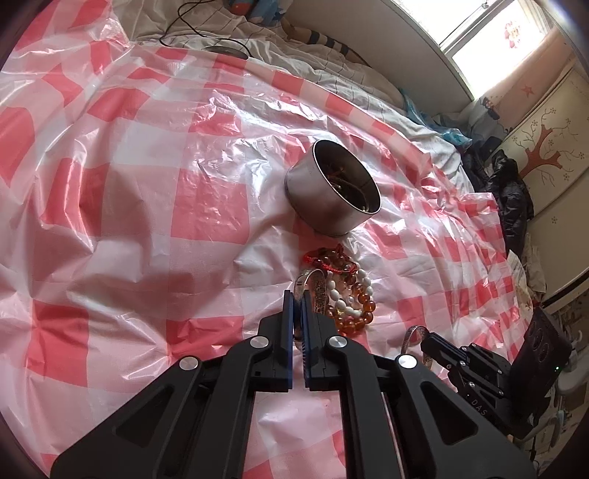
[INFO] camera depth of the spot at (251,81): 30.3 cm
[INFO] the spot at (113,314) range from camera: 10.2 cm
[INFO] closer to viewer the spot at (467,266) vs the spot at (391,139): the spot at (467,266)
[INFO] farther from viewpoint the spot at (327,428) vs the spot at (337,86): the spot at (337,86)
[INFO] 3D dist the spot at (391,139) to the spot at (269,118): 31.4 cm
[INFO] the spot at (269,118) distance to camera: 26.7 cm
